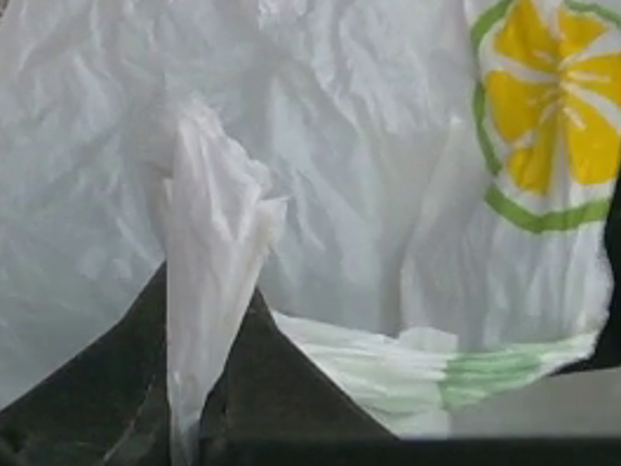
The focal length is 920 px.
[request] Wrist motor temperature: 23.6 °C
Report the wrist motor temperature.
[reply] 23.6 °C
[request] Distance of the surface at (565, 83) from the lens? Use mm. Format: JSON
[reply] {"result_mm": 216}
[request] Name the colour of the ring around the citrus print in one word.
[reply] Green
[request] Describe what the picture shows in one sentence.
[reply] A wrinkled, whitish plastic bag with a yellow and green citrus print fills most of the view, with dark angular shapes along the bottom.
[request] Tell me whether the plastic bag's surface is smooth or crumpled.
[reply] The plastic bag is crumpled.
